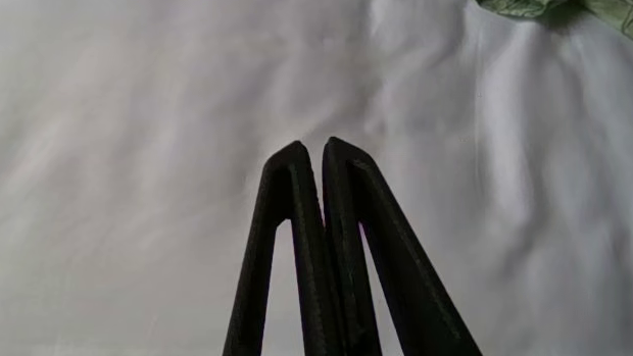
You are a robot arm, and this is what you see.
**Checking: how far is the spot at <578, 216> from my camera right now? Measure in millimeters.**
368 millimeters

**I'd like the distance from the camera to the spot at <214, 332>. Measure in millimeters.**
298 millimeters

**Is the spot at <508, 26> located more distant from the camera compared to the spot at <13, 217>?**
Yes

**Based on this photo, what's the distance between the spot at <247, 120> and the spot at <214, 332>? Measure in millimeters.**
131 millimeters

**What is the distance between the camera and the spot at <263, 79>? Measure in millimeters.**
402 millimeters

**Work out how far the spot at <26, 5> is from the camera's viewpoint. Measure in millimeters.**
400 millimeters

